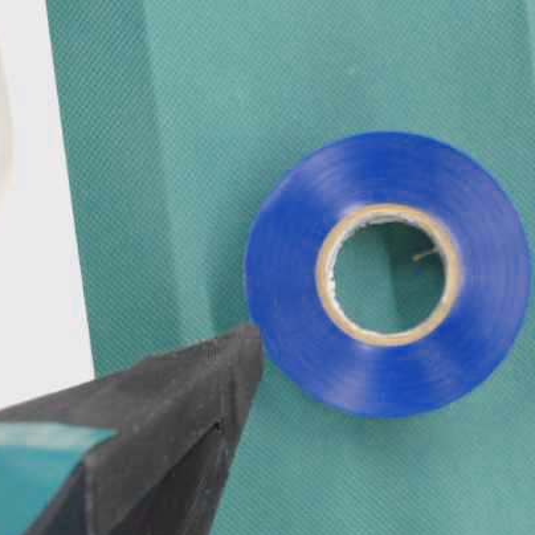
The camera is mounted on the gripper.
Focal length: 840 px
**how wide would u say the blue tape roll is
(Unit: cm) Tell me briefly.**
Looks like 7.4 centimetres.

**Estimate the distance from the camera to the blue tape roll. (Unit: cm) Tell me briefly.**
21.9 centimetres from the camera.

